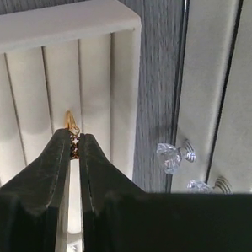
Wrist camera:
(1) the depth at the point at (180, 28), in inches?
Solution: Approximately 7 inches.
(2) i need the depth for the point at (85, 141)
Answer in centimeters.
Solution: Maybe 13 centimeters.
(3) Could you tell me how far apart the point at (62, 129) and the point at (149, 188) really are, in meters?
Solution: Around 0.12 meters.
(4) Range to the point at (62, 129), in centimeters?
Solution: About 15 centimeters from the camera.
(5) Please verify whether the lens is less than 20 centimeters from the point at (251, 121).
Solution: Yep
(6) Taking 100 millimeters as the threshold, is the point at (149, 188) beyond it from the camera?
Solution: Yep
